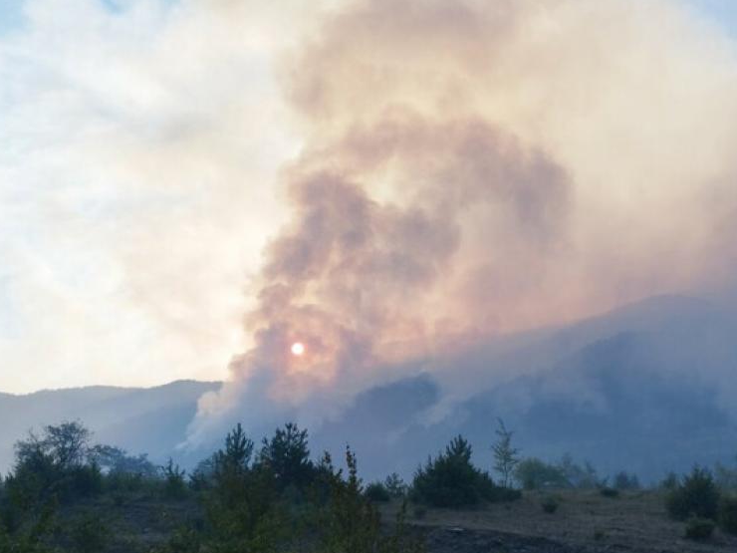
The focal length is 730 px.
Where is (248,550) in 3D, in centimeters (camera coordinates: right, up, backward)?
(-159, -366, -999)

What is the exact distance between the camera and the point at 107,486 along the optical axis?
37.9m

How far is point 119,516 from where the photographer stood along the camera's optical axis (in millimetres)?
30498

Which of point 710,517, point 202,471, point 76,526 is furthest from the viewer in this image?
point 202,471

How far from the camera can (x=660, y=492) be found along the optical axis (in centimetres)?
3958

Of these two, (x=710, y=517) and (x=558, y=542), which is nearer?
(x=558, y=542)

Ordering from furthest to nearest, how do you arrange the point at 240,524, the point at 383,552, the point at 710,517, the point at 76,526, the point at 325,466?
the point at 710,517 > the point at 76,526 > the point at 240,524 > the point at 325,466 > the point at 383,552

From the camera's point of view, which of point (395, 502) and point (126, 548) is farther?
point (395, 502)

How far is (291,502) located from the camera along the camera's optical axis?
3129 cm

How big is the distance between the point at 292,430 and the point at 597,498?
16.9 metres

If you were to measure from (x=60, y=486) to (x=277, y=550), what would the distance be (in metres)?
27.1

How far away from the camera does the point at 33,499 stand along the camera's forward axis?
90.2 ft

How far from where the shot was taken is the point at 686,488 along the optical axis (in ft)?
101

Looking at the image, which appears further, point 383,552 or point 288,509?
point 288,509

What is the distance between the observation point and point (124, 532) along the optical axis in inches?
1060

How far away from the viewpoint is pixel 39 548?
48.0 ft

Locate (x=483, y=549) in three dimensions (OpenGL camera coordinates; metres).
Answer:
(3.67, -8.65, -23.12)

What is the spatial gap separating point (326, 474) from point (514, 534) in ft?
53.9

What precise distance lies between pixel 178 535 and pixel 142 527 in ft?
52.9

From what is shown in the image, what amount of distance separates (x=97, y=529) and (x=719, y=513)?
2223 centimetres

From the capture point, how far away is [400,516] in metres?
9.50

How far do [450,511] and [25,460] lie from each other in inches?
849

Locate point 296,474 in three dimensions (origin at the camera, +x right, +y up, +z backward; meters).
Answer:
(-3.33, -9.31, -34.79)
